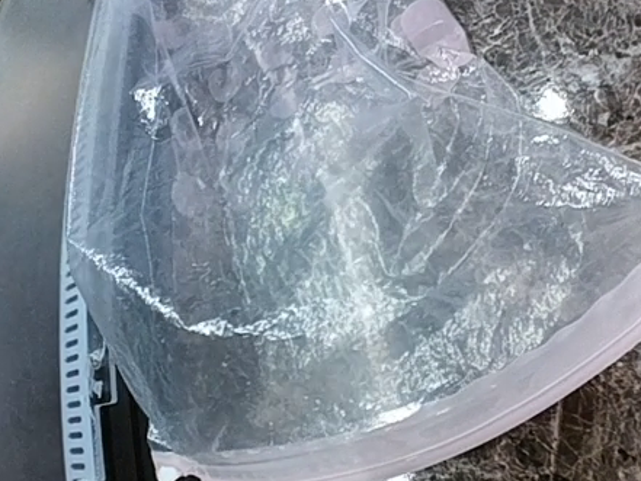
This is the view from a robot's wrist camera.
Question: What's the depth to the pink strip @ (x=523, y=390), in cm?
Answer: ~10.8 cm

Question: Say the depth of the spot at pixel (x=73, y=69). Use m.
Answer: ~0.444 m

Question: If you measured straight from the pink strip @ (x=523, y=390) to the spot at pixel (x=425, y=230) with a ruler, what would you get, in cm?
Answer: ~10.7 cm

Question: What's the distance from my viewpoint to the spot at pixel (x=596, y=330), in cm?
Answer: ~10.6 cm

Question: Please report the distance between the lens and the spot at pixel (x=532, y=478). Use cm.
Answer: ~16.1 cm

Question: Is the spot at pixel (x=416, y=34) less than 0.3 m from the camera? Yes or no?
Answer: yes

